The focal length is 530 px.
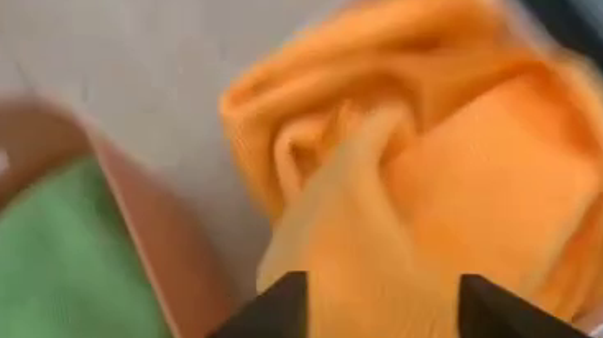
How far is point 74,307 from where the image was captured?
26.9 centimetres

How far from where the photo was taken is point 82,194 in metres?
0.275

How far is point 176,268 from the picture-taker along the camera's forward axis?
9.29 inches

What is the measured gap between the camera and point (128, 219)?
214 millimetres

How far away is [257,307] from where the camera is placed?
0.085m

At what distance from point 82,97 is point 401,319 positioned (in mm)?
310

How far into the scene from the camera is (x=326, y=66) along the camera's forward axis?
9.61 inches

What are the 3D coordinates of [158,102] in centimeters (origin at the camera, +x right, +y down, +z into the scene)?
(-9.2, -4.3, 35.8)

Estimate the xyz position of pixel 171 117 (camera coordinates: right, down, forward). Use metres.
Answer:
(-0.083, -0.033, 0.354)

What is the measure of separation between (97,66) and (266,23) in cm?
12.0

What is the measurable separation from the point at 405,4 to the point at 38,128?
0.577ft

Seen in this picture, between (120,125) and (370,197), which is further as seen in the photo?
(120,125)

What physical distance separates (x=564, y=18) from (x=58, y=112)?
265 mm

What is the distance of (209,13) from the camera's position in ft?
1.188

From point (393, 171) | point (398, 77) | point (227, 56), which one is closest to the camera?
point (393, 171)

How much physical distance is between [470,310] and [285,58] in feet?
0.576

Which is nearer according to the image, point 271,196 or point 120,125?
point 271,196

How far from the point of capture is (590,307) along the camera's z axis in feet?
0.749

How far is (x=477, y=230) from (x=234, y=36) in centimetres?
24.4

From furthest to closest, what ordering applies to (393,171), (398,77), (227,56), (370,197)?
(227,56) > (398,77) > (393,171) > (370,197)

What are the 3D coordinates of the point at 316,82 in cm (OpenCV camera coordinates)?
(0.7, -3.9, 24.4)

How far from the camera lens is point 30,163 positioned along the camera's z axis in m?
0.282
